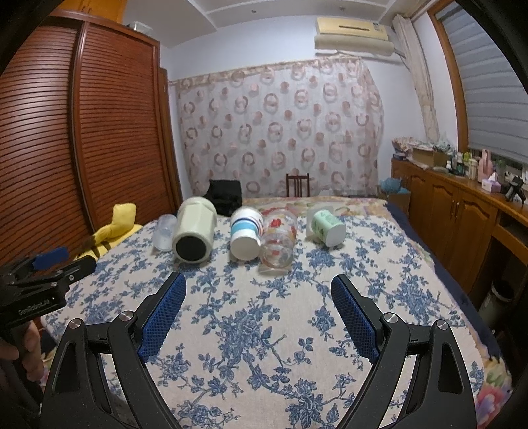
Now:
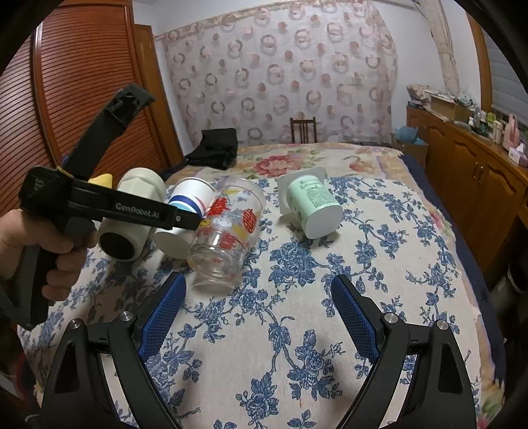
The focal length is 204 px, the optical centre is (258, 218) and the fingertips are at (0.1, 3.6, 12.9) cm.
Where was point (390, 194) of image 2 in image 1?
[374, 223]
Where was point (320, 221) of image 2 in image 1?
[334, 235]
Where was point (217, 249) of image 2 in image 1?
[282, 246]
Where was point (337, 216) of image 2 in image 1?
[343, 232]
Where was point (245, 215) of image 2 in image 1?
[292, 229]
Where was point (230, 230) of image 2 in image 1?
[287, 234]
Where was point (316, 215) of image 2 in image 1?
[332, 230]
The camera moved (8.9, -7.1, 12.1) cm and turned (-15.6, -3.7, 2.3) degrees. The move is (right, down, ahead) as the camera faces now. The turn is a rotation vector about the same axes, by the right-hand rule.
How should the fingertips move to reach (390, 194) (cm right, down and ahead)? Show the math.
Same point in image 1: (374, 223)
Lens distortion: too large to triangulate
Depth by eye ≈ 25.9 cm
Right of the camera ≈ 19.8 cm
Down from the camera ≈ -3.6 cm
From the fingertips = (right, down, depth) - fingertips = (19.8, -3.6, 25.9) - (0.1, 3.6, 12.9) = (19.7, -7.2, 13.0) cm
Would closing now pinch that exact spot? no
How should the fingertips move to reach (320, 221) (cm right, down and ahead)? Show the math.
Same point in image 1: (334, 235)
Lens distortion: small
Without the rotation = (334, 235) rotated by (15.6, 3.7, -2.3) degrees = (350, 175)
Disparity in y = 175 - 221 = -46 px
Pixels from centre = 175 - 218 = -43 px
Depth = (focal length × move down - pixels from centre × move ahead) / disparity = (204 × (-7.1) - (-43) × 12.1) / (-46) = (-1448.4 - (-520.3)) / (-46) = -928.1 / (-46) = 20.2 cm
Right of the camera ≈ 6.3 cm
Down from the camera ≈ 0.3 cm
From the fingertips = (right, down, depth) - fingertips = (6.3, 0.3, 20.2) - (0.1, 3.6, 12.9) = (6.2, -3.3, 7.3) cm
Would closing now pinch that exact spot? no
